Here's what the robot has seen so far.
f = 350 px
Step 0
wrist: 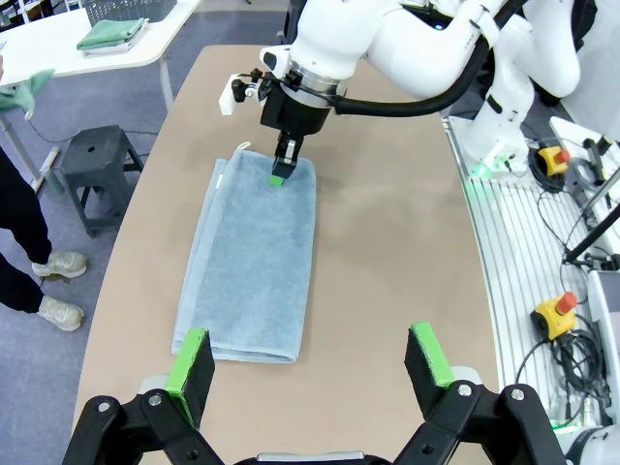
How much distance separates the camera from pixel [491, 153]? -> 32.3 inches.
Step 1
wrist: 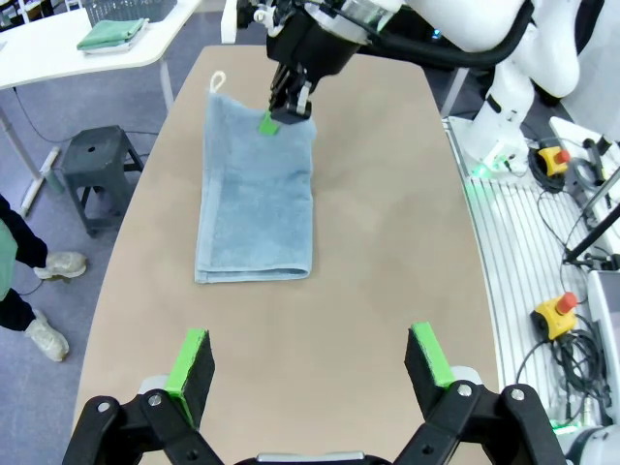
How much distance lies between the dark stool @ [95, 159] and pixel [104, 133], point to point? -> 6.5 inches.
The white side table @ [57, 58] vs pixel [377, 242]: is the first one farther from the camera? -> Yes.
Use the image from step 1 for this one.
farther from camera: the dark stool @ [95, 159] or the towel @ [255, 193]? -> The dark stool.
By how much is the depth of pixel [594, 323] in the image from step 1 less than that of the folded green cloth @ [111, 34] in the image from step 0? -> 6.2 inches.
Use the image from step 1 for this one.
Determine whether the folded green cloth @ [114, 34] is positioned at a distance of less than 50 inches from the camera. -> Yes.
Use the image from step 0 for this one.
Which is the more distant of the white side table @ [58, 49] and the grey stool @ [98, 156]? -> The grey stool.
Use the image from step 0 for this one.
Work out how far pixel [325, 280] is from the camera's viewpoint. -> 19.9 inches.
